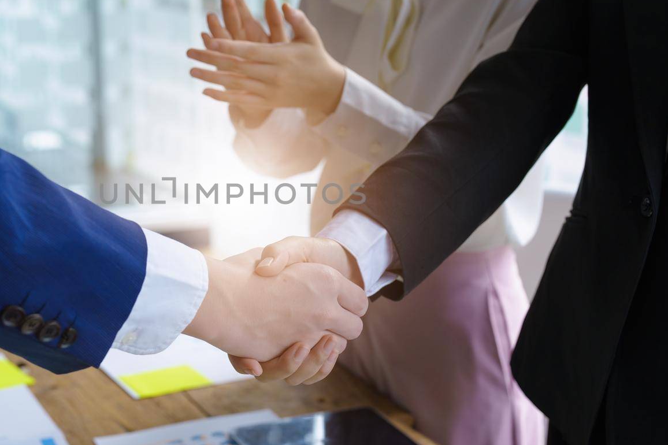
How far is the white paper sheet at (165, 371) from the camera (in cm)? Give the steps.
Opposite edges: (100, 366), (248, 377)
Real size ≈ 25.6 cm
Size in the image = √((248 − 100)² + (377 − 366)²) = 148 px
Focal length ≈ 870 px
Distance = focal length × real size ÷ size in the image = 870 × 25.6 ÷ 148 = 150.5 cm
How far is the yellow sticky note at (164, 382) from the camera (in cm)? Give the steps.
Opposite edges: (123, 388), (203, 375)
Real size ≈ 13.2 cm
Size in the image = √((203 − 123)² + (388 − 375)²) = 81 px
Distance = focal length × real size ÷ size in the image = 870 × 13.2 ÷ 81 = 141.8 cm
